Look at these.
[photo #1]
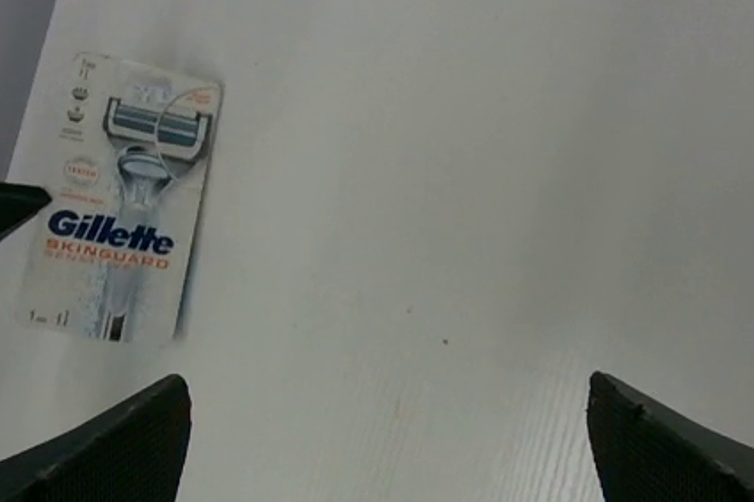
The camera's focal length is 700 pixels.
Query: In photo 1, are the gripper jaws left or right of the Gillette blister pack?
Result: Right
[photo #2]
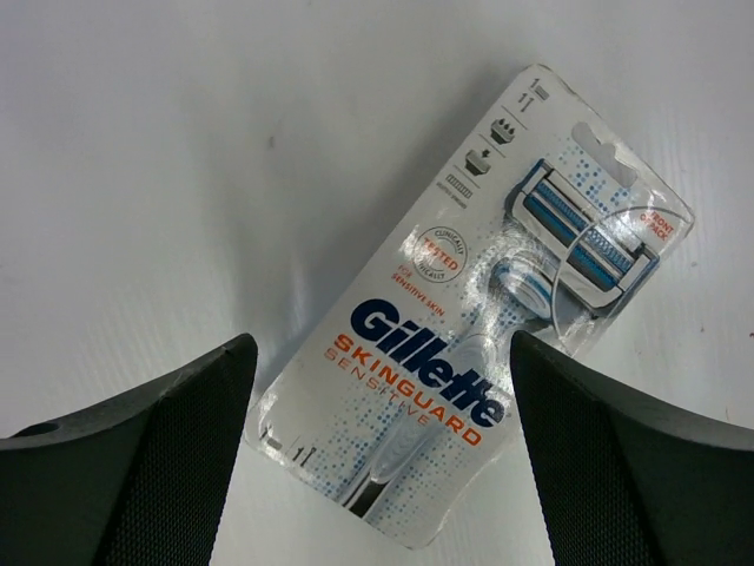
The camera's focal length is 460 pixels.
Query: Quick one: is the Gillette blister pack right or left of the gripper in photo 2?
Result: Right
